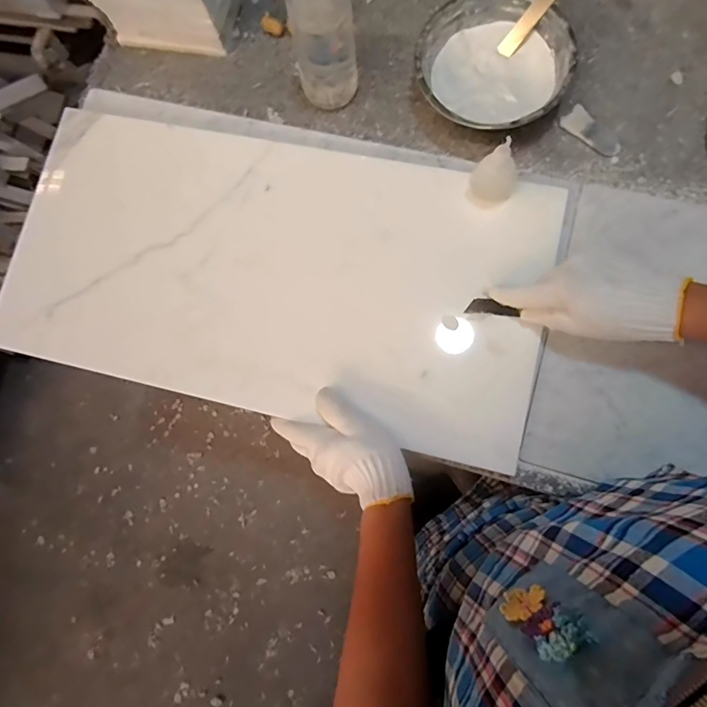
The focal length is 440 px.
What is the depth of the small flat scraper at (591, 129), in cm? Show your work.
Endpoints: (568, 113), (615, 155)
Actual size ≈ 7.1 cm
Size in the image = √((615 − 568)² + (155 − 113)²) = 63 px
Distance from the camera = focal length × actual size ÷ size in the image = 440 × 7.1 ÷ 63 = 49.6 cm
